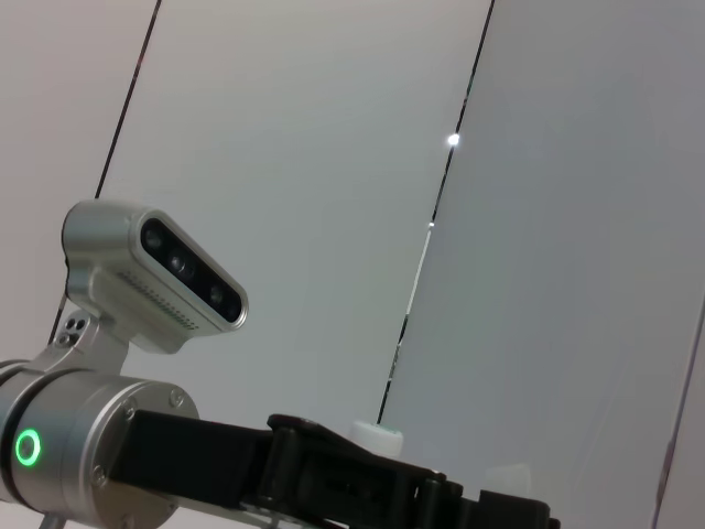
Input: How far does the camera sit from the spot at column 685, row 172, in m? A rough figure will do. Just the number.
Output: 0.59
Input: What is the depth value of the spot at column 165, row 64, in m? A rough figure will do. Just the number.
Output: 0.76
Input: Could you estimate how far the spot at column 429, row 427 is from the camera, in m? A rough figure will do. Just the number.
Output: 0.79
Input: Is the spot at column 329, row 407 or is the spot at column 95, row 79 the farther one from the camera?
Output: spot at column 329, row 407
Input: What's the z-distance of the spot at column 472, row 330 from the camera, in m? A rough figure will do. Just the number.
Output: 0.77
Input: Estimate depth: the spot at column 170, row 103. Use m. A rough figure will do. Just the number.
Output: 0.76
